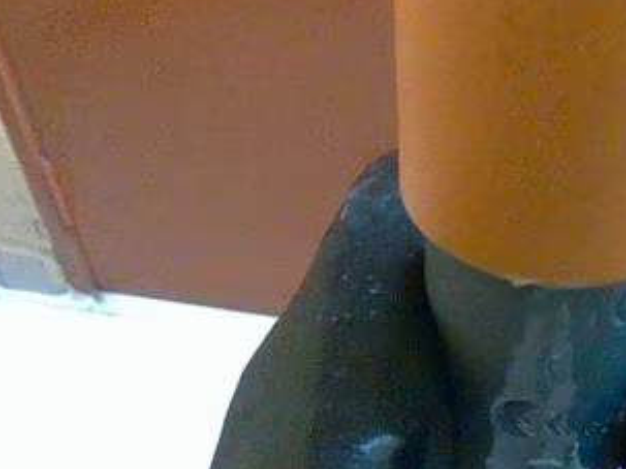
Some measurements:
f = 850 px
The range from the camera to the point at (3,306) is forty-four inches.
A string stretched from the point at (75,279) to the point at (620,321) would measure forty-three inches.
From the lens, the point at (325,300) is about three inches away.
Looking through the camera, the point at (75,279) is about forty-three inches away.
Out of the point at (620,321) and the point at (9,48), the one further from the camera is the point at (9,48).
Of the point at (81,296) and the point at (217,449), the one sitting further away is the point at (81,296).
